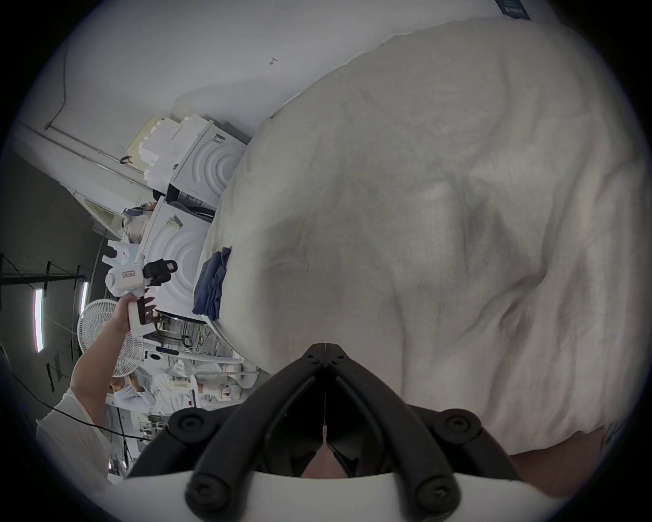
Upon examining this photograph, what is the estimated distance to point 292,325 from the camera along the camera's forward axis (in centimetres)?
25.3

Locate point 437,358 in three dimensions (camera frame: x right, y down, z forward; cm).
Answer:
(9.2, 8.0, 12.9)

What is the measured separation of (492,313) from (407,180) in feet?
0.534

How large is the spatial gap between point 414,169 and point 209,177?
120.4 centimetres

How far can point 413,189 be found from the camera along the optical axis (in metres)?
0.189

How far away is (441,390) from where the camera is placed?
4.60 inches

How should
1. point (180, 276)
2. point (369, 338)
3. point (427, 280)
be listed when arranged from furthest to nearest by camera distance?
point (180, 276) → point (369, 338) → point (427, 280)

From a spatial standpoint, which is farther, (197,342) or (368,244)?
(197,342)

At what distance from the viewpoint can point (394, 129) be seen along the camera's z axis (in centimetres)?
23.0

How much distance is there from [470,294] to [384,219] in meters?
0.119

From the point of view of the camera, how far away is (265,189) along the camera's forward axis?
1.557 ft

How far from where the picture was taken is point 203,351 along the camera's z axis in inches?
70.77

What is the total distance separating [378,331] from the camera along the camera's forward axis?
0.172 m

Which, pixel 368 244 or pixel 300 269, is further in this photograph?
pixel 300 269

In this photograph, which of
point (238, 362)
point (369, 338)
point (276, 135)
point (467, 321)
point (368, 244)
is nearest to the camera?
point (467, 321)

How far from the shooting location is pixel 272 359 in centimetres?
26.5

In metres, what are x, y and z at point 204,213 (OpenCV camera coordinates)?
(-0.750, -0.294, 1.016)

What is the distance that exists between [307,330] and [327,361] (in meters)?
0.154

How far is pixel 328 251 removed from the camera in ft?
0.808

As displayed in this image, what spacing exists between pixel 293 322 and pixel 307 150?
1.177 feet

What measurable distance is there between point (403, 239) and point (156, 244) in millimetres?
1111

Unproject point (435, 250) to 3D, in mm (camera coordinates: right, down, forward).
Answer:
(99, -10, 157)

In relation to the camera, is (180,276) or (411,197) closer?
(411,197)
